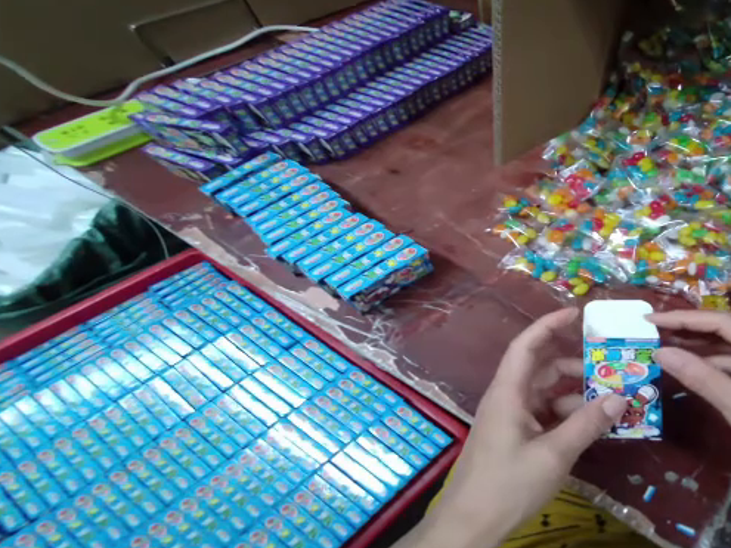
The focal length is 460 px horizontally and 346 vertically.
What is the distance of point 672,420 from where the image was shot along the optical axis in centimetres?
30.2

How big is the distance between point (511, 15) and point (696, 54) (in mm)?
305

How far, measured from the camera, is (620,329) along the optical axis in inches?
10.07

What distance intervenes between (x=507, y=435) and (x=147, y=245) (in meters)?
1.000

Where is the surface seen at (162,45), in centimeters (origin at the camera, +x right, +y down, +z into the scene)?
(-24.6, -40.7, 75.1)

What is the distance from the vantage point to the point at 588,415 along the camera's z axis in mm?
247

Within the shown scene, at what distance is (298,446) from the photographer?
59.4cm

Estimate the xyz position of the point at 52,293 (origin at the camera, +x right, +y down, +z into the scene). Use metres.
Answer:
(-0.465, 0.037, 1.036)

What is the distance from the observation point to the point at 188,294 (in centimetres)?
85.2

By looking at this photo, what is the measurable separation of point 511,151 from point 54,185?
3.093ft

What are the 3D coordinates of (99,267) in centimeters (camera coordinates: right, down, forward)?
(-43.1, -2.1, 109.7)

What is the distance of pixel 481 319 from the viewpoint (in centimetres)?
41.2

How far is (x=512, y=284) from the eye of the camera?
42.2 centimetres

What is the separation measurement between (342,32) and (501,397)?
59.0cm

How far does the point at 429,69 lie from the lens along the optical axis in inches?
23.25

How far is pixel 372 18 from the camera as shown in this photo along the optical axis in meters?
0.602
